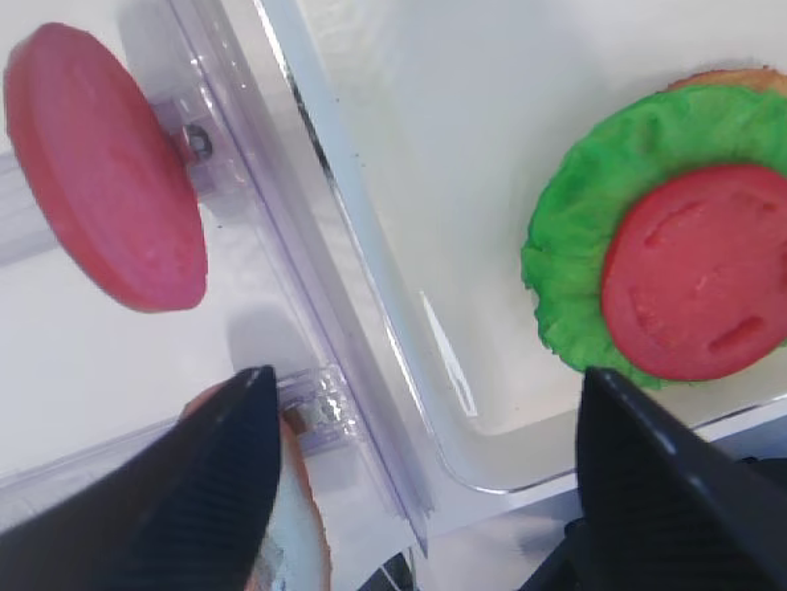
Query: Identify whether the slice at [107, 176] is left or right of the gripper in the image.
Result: Left
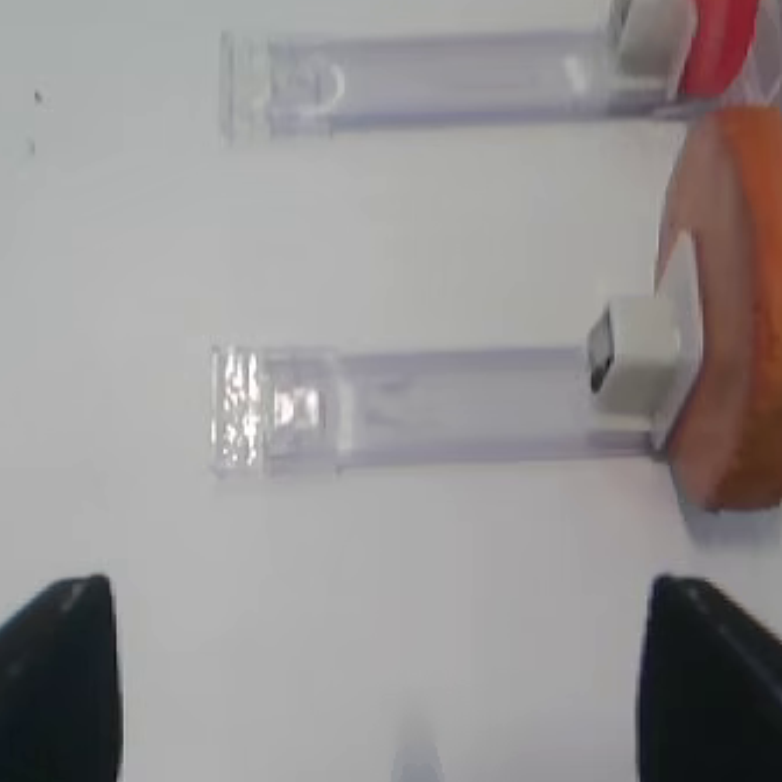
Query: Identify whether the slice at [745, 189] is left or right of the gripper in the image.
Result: Right
